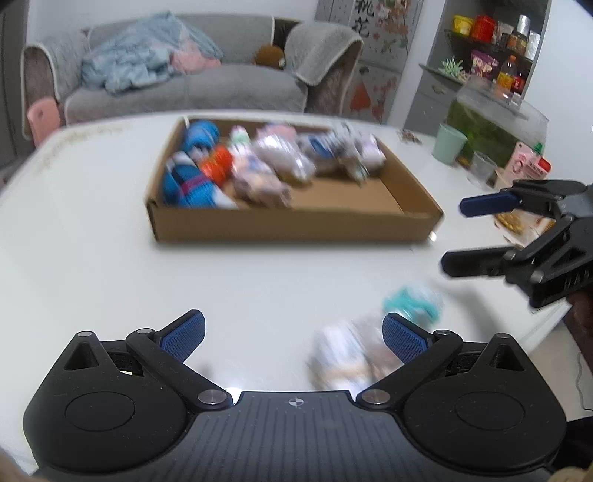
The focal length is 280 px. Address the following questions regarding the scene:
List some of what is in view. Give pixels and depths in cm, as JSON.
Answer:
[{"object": "receded cardboard box", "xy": [297, 224], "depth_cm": 26.8}]

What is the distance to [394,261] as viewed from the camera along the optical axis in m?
0.297

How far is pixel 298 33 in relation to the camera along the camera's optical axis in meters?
1.183

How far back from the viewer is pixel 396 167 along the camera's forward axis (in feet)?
1.265

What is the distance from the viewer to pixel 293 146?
0.343 m

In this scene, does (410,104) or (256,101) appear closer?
(256,101)

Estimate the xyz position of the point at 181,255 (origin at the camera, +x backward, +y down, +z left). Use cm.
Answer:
(-24.7, 0.4, 10.8)

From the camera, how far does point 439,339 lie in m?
0.090

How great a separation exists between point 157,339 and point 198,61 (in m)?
1.548

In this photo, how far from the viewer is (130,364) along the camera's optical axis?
79mm

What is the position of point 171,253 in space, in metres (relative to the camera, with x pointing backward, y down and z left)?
(-0.247, 0.003, 0.118)

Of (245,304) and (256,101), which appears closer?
(245,304)

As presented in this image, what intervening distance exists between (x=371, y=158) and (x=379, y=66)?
145.4 cm

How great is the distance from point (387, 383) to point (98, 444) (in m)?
0.069

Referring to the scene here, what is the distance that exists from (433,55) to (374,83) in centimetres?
43.7

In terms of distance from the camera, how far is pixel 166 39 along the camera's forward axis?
103.9cm

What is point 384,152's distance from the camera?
41.1cm

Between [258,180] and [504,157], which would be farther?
[504,157]
